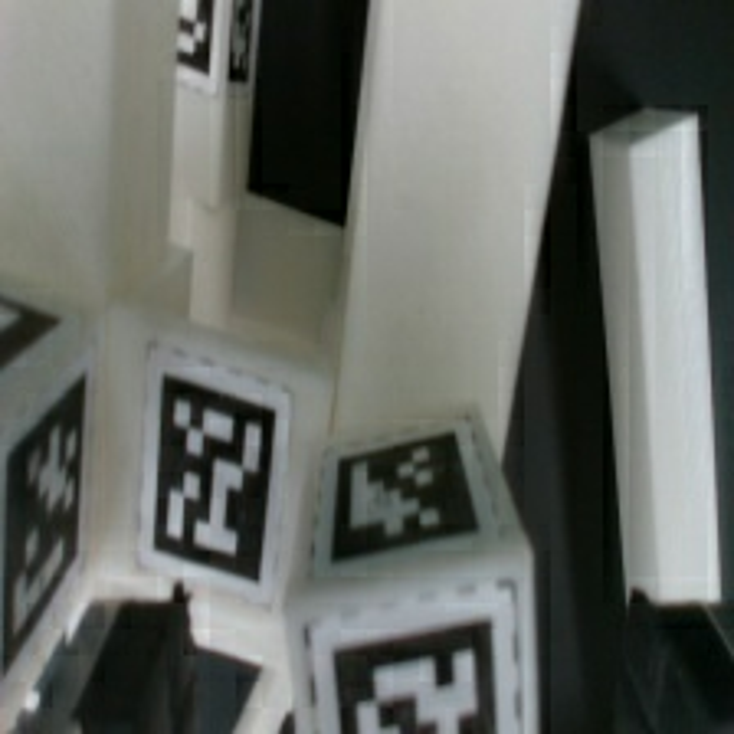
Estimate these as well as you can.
If the tagged white block seen at (647, 165) and the square tag seen at (214, 437) were accidentally swapped, on which side of the tagged white block seen at (647, 165) would the square tag seen at (214, 437) then be, left or right? Right
If the tagged white block seen at (647, 165) is tapped gently on its right side as the camera sees it, so it shifts a bit, are the square tag seen at (214, 437) and the tagged white block seen at (647, 165) closer together or further apart afterwards? Closer together
